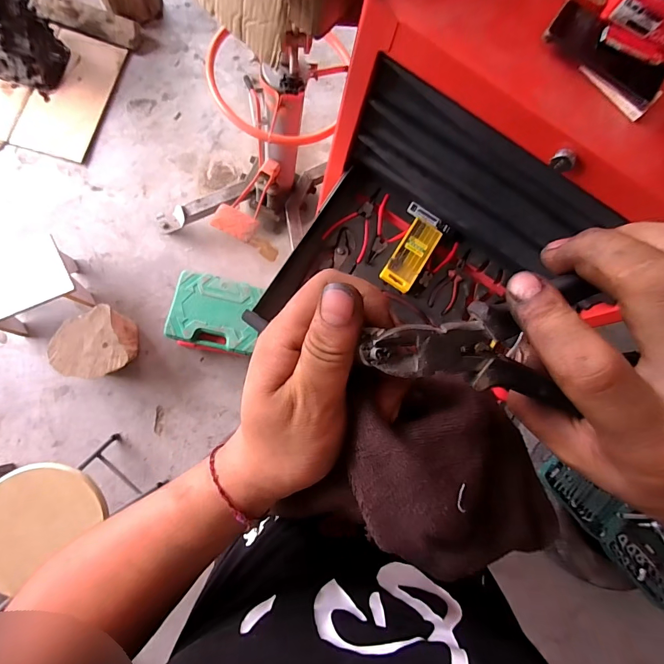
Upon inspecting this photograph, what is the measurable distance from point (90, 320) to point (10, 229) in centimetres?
56.3

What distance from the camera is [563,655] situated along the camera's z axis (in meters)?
1.488

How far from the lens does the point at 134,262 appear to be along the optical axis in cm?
138.3

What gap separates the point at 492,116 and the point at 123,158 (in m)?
1.400

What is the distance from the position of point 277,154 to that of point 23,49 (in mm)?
928

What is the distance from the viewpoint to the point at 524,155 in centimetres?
55.9

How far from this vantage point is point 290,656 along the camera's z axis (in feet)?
0.655

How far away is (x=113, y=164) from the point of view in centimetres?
142.8

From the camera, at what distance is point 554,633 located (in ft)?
4.951

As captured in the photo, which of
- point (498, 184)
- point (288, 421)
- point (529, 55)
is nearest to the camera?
point (288, 421)

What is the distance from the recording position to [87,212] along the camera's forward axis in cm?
140.2

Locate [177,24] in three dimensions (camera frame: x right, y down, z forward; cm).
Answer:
(-62.7, -124.5, 156.5)

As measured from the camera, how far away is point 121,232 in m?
1.407

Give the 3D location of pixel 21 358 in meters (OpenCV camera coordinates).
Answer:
(-1.047, 0.091, 1.262)

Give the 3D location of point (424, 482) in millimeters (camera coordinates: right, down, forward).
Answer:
(43, 70, 173)

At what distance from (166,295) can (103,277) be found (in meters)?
0.218

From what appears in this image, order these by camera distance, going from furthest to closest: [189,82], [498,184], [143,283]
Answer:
[189,82], [143,283], [498,184]

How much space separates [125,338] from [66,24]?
4.184ft

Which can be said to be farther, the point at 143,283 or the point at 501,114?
the point at 143,283

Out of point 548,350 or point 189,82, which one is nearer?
point 548,350

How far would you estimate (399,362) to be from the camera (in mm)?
170

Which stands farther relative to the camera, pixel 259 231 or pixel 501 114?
pixel 259 231
